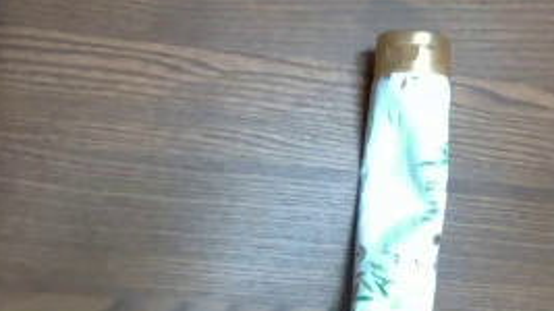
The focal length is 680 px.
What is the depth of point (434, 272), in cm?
41.9
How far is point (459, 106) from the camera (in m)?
0.472
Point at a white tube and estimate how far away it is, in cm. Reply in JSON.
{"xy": [405, 158], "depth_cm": 41.9}
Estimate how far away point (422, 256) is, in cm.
41.1
